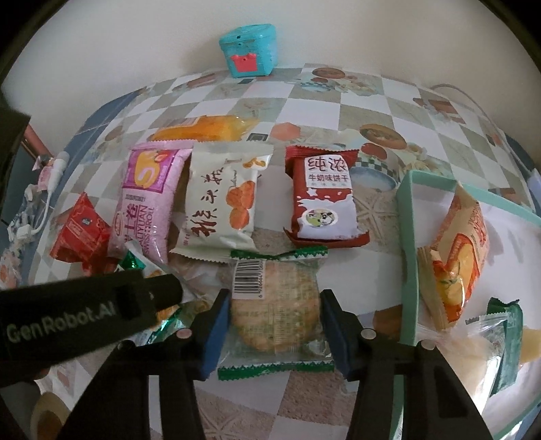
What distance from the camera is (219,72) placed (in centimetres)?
32.7

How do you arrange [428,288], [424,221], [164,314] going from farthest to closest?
1. [424,221]
2. [164,314]
3. [428,288]

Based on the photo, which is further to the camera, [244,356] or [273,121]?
[273,121]

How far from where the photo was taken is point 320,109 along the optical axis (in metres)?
0.217

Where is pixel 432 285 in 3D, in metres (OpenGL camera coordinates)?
(0.088, -0.033, -0.084)

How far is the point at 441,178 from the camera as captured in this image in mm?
119

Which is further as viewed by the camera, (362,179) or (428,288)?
(362,179)

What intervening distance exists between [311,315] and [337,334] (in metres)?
0.024

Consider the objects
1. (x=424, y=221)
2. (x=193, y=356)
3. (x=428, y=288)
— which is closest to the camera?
(x=193, y=356)

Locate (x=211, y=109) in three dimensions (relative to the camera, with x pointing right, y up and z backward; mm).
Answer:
(-78, 149, -247)

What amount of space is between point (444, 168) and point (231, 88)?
30.6 cm

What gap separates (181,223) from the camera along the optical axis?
162mm

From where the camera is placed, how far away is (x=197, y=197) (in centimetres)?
13.9

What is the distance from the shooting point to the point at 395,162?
0.550ft

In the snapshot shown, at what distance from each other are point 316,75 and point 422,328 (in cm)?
34.9

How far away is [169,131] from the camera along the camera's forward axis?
15.9cm

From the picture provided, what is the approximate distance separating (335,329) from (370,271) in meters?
0.064

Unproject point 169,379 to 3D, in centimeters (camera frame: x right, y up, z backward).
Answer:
(-3.2, -4.8, -4.5)

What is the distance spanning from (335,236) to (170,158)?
0.420 feet

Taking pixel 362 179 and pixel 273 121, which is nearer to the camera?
pixel 362 179

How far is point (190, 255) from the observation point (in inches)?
5.46

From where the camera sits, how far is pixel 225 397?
9.5 centimetres

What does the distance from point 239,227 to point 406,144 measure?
191 millimetres
